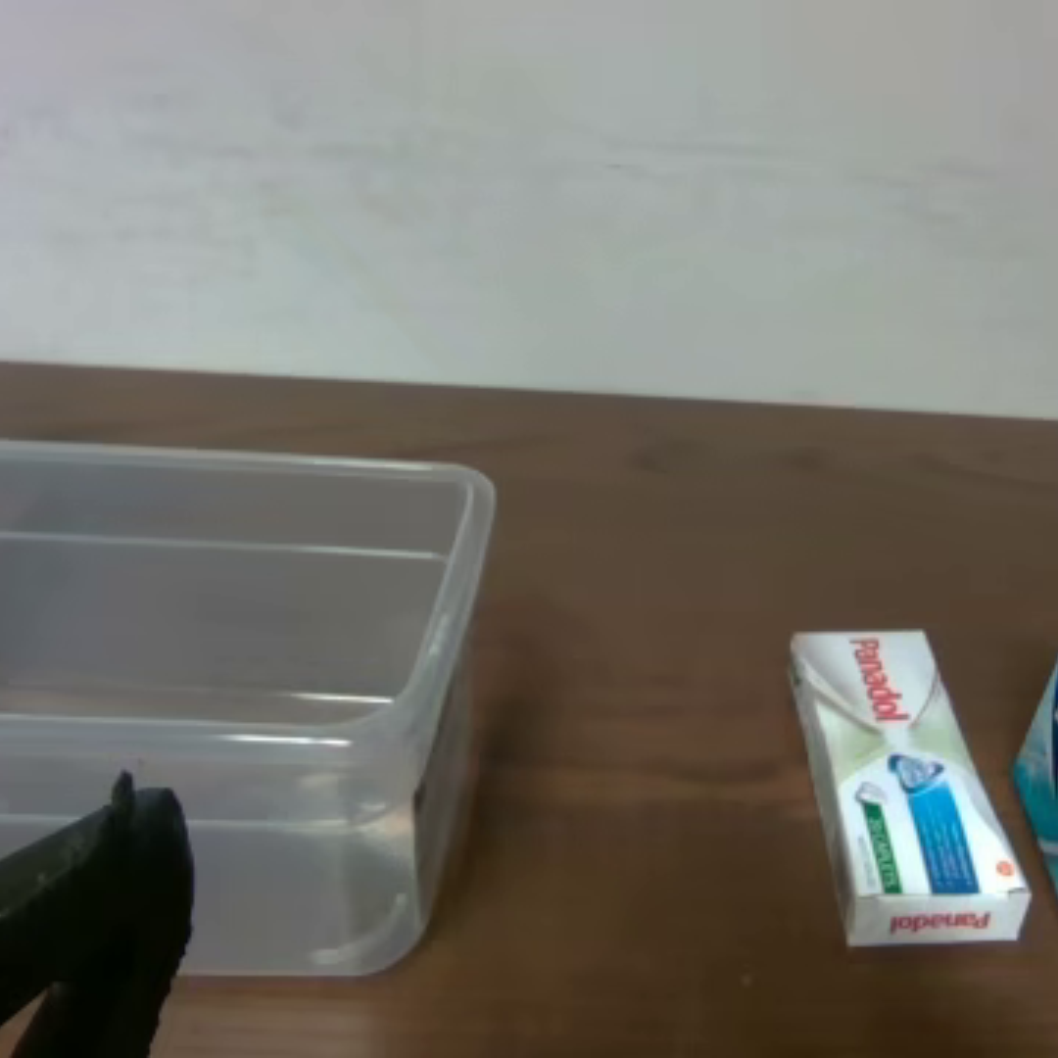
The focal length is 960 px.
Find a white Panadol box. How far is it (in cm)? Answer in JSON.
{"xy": [933, 883], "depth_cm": 27.0}
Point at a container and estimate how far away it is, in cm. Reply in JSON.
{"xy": [180, 615], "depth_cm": 33.8}
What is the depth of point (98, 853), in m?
0.08
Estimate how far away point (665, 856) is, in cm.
30.4
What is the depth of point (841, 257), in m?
0.57
